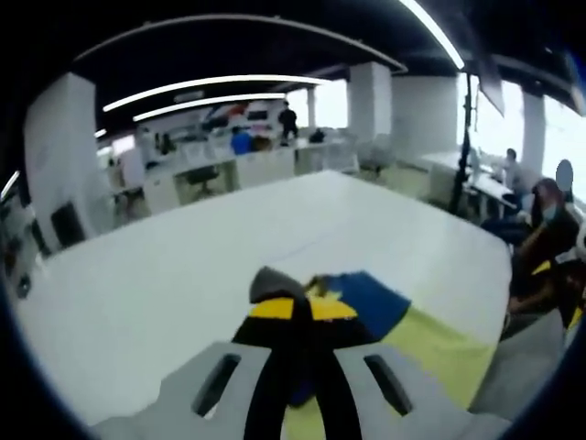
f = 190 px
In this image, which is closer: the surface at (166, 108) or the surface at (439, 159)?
surface at (439, 159)
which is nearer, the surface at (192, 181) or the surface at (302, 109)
surface at (192, 181)
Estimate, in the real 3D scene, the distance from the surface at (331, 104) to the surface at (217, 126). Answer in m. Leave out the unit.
3.6
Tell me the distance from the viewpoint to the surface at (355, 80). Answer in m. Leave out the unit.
3.7
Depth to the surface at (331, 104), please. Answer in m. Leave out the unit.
5.2
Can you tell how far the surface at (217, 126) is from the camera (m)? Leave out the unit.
5.4
